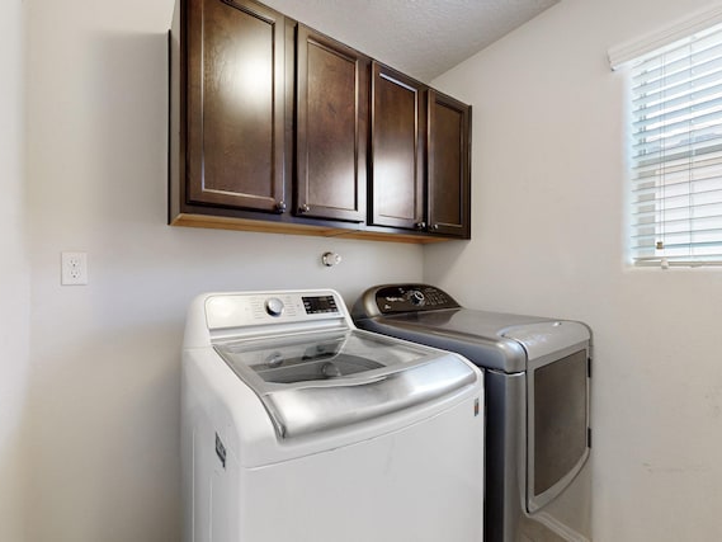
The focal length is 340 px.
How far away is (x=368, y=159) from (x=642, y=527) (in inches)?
75.0

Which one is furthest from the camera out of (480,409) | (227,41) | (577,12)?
(577,12)

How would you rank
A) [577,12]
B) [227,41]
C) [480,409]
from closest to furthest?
[480,409], [227,41], [577,12]

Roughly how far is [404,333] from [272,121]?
99cm

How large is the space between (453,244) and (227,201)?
141 centimetres

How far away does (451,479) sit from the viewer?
895 millimetres

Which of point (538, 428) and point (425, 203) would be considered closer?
point (538, 428)

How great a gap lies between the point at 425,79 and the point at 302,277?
160 cm

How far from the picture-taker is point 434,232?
1821 millimetres

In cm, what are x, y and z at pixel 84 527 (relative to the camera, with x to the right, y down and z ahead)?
(-102, 95, 126)

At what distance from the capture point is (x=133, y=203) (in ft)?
4.43

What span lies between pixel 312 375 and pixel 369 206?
0.84 meters

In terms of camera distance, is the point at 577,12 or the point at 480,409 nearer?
the point at 480,409

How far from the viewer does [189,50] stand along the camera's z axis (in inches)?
43.7

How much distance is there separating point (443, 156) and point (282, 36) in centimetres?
99

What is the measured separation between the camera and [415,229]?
5.68 ft

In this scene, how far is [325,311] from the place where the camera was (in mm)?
1476

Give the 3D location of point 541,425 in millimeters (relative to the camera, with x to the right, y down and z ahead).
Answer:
(624, 536, 1149)

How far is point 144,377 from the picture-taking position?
1371 mm

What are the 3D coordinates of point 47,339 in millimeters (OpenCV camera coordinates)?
(-1106, 242, 1205)

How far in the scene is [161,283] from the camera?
55.2 inches

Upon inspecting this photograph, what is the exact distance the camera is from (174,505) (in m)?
1.42

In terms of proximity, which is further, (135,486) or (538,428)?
(135,486)
